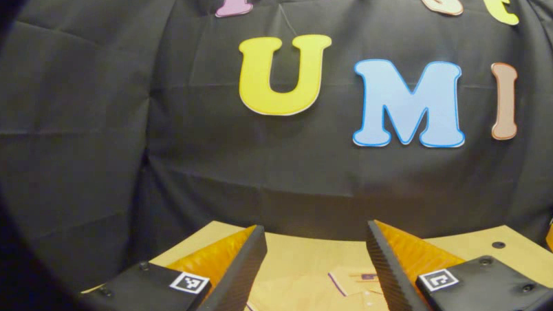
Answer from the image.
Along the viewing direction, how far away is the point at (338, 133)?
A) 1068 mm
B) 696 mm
B
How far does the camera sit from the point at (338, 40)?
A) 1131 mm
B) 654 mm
B
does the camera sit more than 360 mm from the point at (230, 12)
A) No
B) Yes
B
